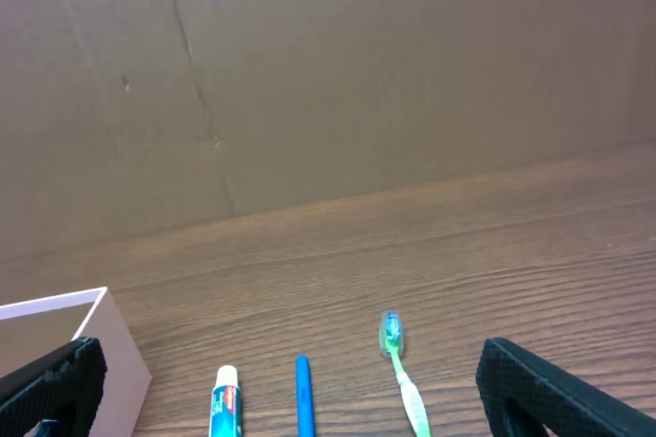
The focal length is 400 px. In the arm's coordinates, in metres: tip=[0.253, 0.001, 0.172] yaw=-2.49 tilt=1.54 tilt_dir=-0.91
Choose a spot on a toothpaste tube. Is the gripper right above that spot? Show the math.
Toothpaste tube: pixel (225, 396)
Going straight down, the gripper lands: below the picture
Error right in the picture ~ -0.080 m
Error up in the picture ~ 0.135 m
Picture right, in the arm's axes = (cos(yaw), sin(yaw)) = (cos(-2.49), sin(-2.49)) = (-0.795, -0.606)
Picture up, in the arm's axes = (-sin(yaw), cos(yaw)) = (0.606, -0.795)
Move = error right * picture right + error up * picture up = -0.080 * (-0.795, -0.606) + 0.135 * (0.606, -0.795) = (0.145, -0.059) m
Goal = tip + move = (0.253, 0.001) + (0.145, -0.059) = (0.398, -0.058) m
Distance to move = sqrt(0.145**2 + (-0.059)**2) = 0.157 m
Lined up (within 0.02 m)? 0.157 >= 0.02, so no
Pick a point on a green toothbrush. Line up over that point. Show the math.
Green toothbrush: pixel (390, 333)
Going straight down, the gripper lands: below the picture
Error right in the picture ~ 0.053 m
Error up in the picture ~ 0.180 m
Picture right, in the arm's axes = (cos(yaw), sin(yaw)) = (cos(-2.49), sin(-2.49)) = (-0.795, -0.606)
Picture up, in the arm's axes = (-sin(yaw), cos(yaw)) = (0.606, -0.795)
Move = error right * picture right + error up * picture up = 0.053 * (-0.795, -0.606) + 0.180 * (0.606, -0.795) = (0.067, -0.175) m
Goal = tip + move = (0.253, 0.001) + (0.067, -0.175) = (0.320, -0.174) m
Distance to move = sqrt(0.067**2 + (-0.175)**2) = 0.187 m
Lined up before the move (within 0.02 m)? 0.187 >= 0.02, so no
